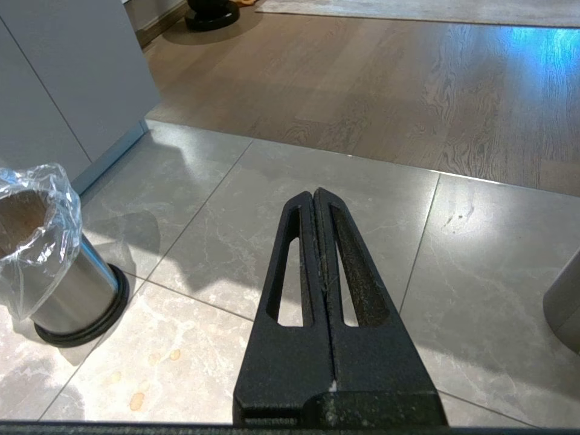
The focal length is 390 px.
### Checking: how far is the trash bin at (x=25, y=265) from the point at (x=505, y=55)?
5.2 ft

### Checking: how far is the point at (x=243, y=40) from the point at (x=464, y=360)?
5.1 ft

### Checking: how far is the point at (x=339, y=115) from the point at (x=210, y=56)?
2.4 ft

### Checking: how far is the point at (x=132, y=331) from the point at (x=434, y=141)?
3.2 ft

### Is the trash bin at (x=25, y=265) further back in the scene than the point at (x=243, y=40)?
No

### Need depth of the point at (x=339, y=115) from the camera.
4.2 ft

### Determine whether the point at (x=210, y=56) is positioned at a distance of less than 2.3 ft from the camera.
No

